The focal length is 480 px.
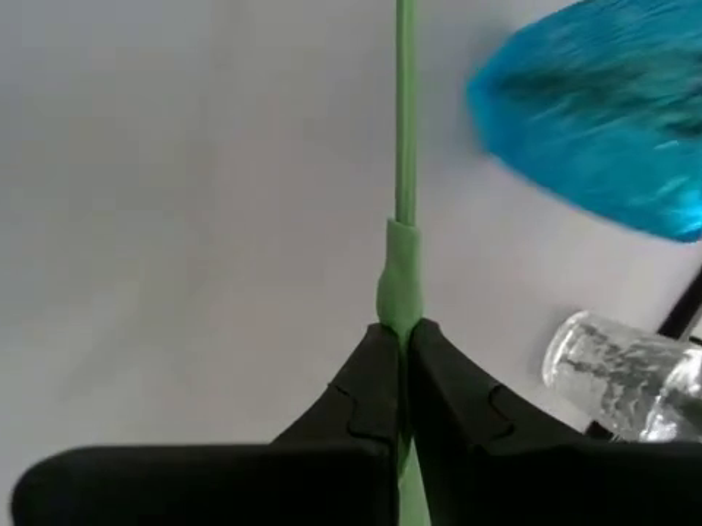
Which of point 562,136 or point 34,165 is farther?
point 562,136

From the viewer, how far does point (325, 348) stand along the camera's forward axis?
0.632 ft

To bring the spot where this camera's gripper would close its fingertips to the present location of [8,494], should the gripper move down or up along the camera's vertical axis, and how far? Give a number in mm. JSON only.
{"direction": "down", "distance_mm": 48}

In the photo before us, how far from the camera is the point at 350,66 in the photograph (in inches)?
6.37

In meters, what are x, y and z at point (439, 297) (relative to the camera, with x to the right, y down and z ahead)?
(0.042, 0.017, 0.227)

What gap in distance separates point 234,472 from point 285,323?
144 millimetres

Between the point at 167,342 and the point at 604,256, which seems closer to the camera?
the point at 167,342

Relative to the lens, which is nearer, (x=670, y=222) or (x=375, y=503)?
(x=375, y=503)

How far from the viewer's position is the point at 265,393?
18.1 centimetres

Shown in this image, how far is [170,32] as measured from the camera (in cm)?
12.6

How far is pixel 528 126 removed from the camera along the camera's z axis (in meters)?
0.174

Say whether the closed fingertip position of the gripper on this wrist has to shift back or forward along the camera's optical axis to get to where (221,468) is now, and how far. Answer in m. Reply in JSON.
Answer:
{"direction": "back", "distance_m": 0.074}

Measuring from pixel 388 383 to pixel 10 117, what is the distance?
0.108 m

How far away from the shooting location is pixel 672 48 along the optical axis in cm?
14.6

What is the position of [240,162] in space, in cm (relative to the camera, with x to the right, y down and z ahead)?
(-3.5, -3.1, 14.9)

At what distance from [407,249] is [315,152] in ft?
0.248

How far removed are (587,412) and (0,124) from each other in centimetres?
34.2

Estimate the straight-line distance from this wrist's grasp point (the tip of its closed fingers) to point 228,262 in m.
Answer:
0.072

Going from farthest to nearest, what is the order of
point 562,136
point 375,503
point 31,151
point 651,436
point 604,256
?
point 604,256
point 651,436
point 562,136
point 31,151
point 375,503

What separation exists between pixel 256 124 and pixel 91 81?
0.046 meters

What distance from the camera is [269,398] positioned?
182mm

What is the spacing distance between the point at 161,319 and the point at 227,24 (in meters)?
0.090

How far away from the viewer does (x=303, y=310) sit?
0.592 ft

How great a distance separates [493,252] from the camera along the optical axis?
9.53 inches

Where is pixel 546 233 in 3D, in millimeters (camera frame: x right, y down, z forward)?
(111, -17, 268)

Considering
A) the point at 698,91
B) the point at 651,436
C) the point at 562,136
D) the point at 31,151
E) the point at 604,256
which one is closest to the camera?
the point at 31,151

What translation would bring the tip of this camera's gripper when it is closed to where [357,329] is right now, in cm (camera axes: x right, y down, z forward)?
(-0.9, 0.9, 9.1)
